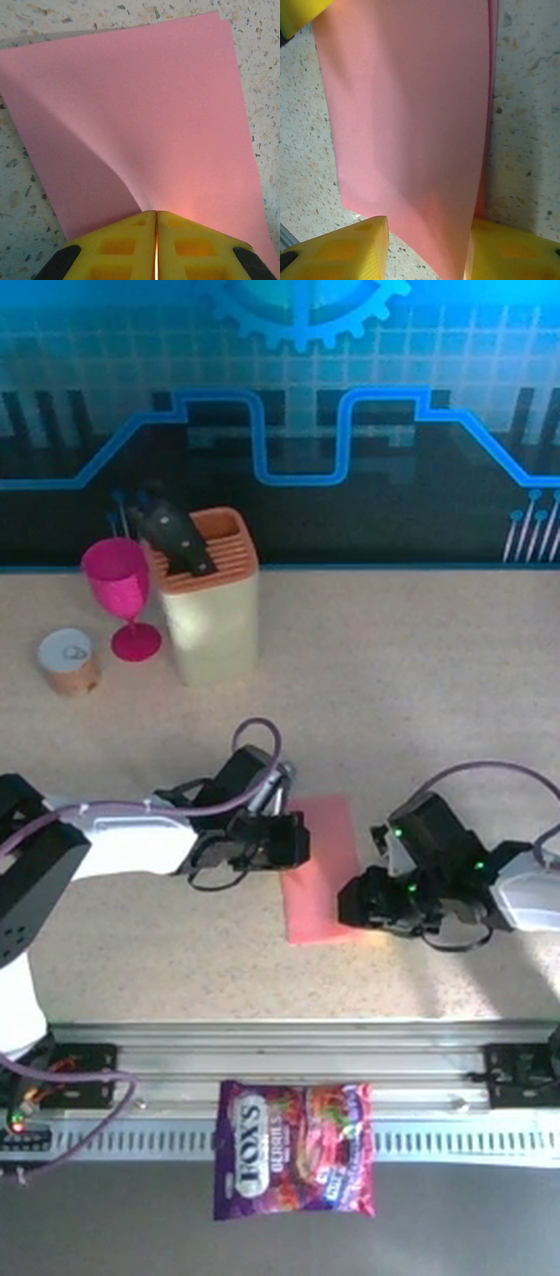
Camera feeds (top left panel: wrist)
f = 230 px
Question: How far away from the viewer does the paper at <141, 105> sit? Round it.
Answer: 9 centimeters

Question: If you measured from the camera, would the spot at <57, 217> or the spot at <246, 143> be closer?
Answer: the spot at <57, 217>

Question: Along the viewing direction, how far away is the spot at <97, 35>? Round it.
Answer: 8 centimeters

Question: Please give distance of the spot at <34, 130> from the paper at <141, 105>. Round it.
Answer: 4 centimeters

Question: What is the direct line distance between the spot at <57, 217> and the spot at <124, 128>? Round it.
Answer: 4 centimeters

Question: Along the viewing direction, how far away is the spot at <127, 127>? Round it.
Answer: 9 centimeters

